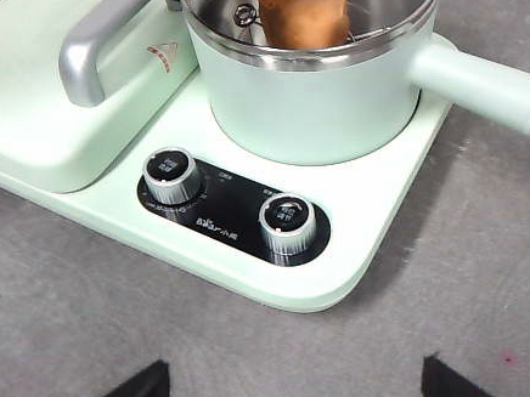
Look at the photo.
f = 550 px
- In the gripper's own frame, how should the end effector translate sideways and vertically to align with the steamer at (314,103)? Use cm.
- Go 1.1 cm to the right and 3.4 cm up.
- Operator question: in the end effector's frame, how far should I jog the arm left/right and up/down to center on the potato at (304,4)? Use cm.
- To center the potato at (304,4) on the tool axis, the gripper moves 0.6 cm to the right and 8.8 cm up.
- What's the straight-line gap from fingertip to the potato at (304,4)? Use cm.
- That's about 26.4 cm.
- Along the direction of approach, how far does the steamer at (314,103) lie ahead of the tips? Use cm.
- Looks like 22.4 cm.
